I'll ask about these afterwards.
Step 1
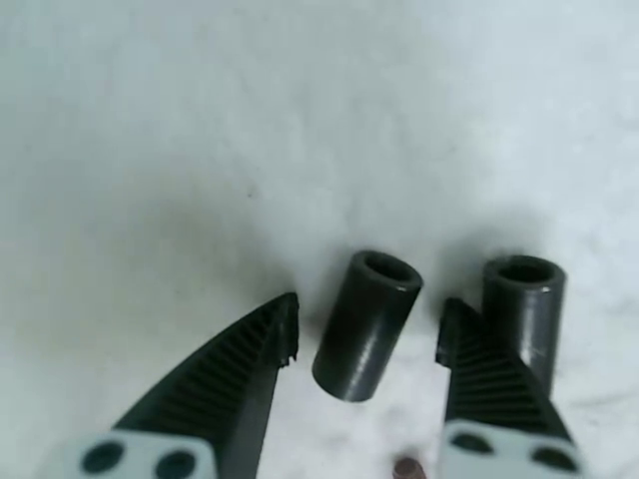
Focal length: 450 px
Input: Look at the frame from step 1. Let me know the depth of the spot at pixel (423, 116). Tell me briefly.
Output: About 10.6 cm from the camera.
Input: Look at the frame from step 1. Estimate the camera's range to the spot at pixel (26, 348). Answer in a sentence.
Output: The depth is 13.9 cm.
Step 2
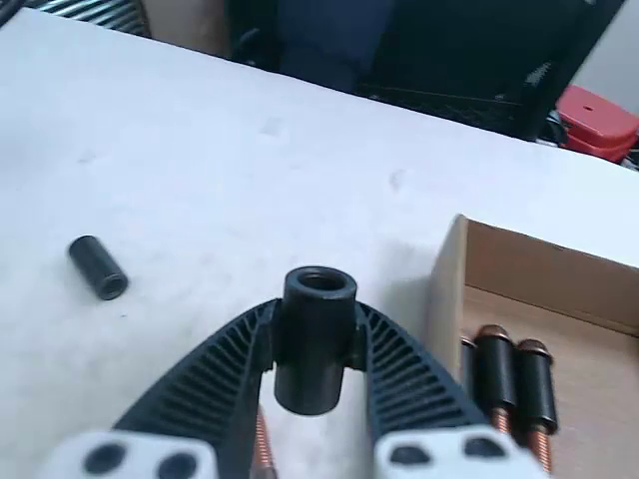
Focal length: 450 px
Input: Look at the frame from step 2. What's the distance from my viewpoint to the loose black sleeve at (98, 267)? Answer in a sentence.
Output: Its depth is about 23.9 cm.
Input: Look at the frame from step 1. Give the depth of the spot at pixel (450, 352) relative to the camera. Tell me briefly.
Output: Roughly 10.8 cm from the viewpoint.
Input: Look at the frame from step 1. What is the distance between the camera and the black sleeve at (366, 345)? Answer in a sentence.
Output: The black sleeve at (366, 345) sits about 11.5 cm away.
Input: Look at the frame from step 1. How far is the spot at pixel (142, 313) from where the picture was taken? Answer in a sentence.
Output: Its depth is about 13.2 cm.
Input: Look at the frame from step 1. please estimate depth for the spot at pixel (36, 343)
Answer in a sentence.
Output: I'd say 13.8 cm.
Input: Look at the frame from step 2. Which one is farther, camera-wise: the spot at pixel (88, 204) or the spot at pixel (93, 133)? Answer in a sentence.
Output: The spot at pixel (93, 133) is farther.
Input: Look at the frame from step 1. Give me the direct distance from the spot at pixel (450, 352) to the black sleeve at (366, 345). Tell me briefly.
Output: Roughly 2.1 cm.
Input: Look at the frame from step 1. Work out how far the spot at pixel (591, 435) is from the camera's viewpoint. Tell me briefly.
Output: 14.4 cm or so.
